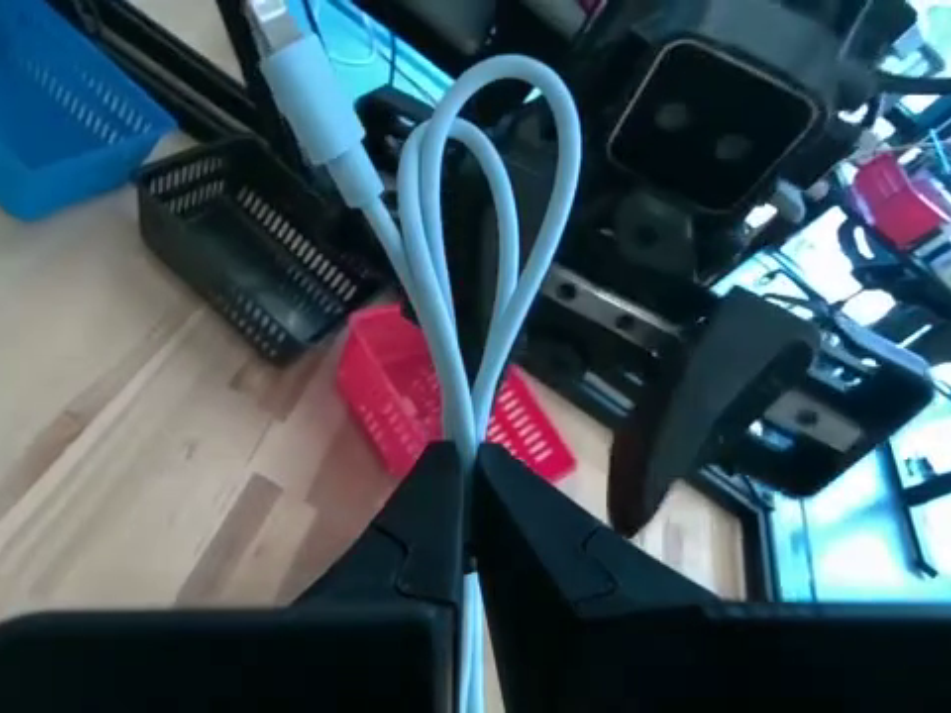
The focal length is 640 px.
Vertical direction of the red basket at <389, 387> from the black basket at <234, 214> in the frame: down
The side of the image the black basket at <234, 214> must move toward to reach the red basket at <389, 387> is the right.
